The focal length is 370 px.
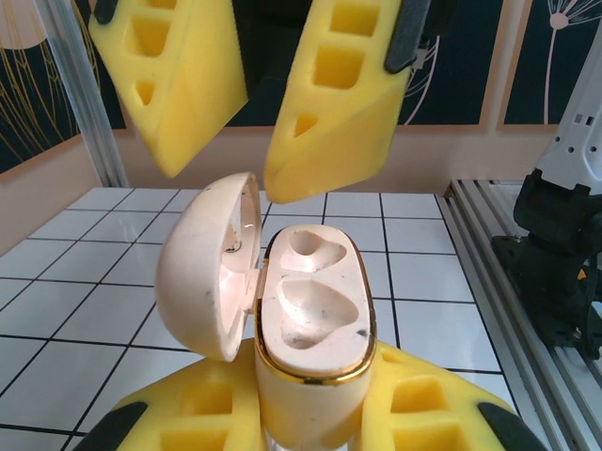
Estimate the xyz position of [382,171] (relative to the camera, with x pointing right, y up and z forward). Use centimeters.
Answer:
(16.8, 11.4, 75.4)

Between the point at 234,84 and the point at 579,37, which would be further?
the point at 579,37

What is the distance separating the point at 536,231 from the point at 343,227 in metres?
0.276

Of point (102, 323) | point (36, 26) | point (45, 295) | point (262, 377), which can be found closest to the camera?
point (262, 377)

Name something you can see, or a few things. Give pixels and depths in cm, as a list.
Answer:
- lid [203, 272]: 6.0 cm
- charging case [315, 302]: 7.7 cm

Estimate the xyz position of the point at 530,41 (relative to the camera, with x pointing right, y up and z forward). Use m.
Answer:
(0.379, 0.305, 0.604)

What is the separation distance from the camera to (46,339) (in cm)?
43.3

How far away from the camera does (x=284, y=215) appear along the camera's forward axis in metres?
0.651

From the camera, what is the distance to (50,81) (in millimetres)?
673

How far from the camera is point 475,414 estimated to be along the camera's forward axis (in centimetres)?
6.0

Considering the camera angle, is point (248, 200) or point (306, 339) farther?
point (248, 200)

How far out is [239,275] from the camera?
8.4 centimetres

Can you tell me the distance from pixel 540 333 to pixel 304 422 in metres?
0.438

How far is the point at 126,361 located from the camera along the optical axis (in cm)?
40.1

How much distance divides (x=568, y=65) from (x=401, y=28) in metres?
0.719

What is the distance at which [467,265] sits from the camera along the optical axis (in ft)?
1.689

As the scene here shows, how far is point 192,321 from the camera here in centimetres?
6.2

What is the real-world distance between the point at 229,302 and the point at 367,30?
7.0 cm
